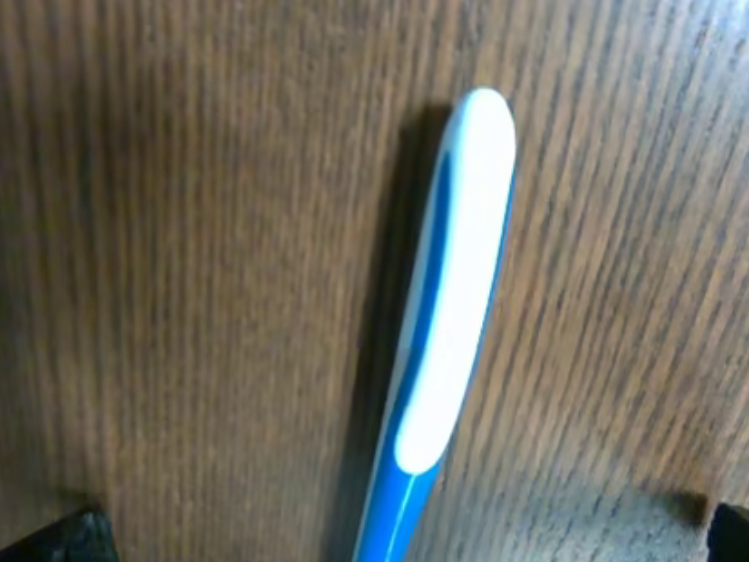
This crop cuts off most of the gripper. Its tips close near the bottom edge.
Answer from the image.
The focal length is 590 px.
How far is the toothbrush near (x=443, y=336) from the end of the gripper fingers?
4.1 cm.
